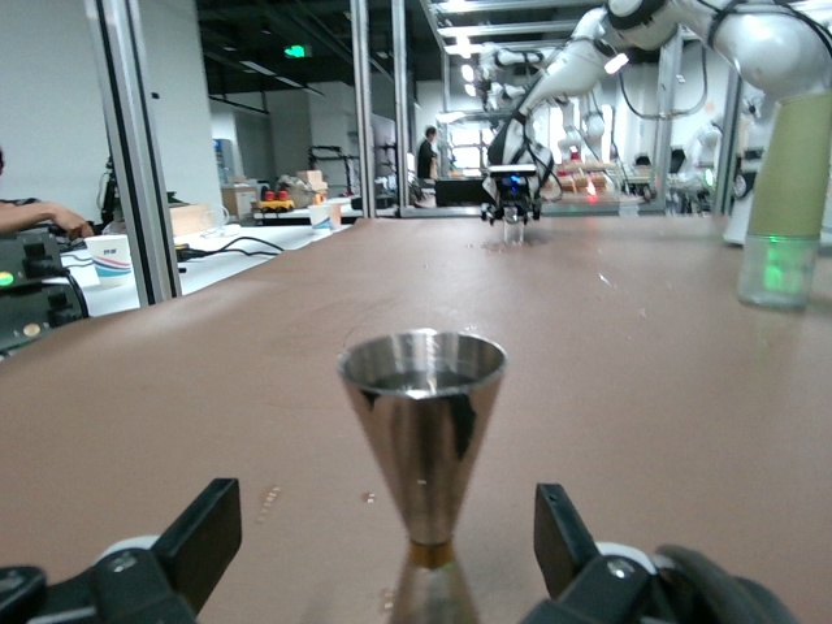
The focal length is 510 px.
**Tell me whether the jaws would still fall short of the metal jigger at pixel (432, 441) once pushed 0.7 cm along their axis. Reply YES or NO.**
YES

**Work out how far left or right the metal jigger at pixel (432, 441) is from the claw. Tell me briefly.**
1.5 cm right, more or less.

